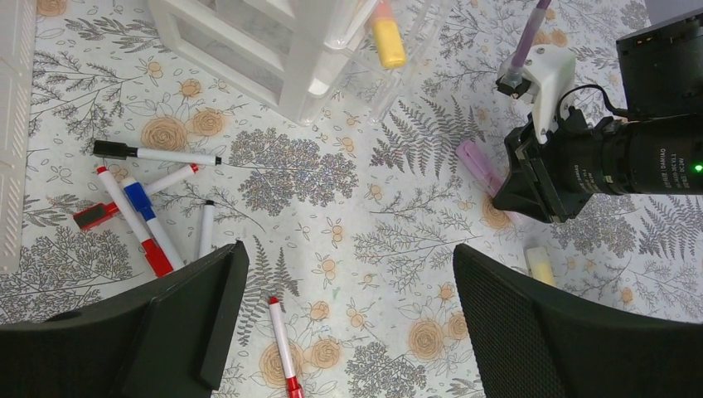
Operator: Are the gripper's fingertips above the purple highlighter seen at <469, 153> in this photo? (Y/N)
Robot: N.
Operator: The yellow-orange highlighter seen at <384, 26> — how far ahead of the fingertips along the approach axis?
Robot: Roughly 23.8 centimetres.
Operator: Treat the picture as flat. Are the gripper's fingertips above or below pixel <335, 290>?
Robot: In the picture, the gripper's fingertips are above pixel <335, 290>.
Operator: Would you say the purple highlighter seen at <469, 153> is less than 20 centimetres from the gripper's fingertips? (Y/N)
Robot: N.
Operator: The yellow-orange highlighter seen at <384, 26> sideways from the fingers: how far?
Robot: That's 2.9 centimetres to the right.
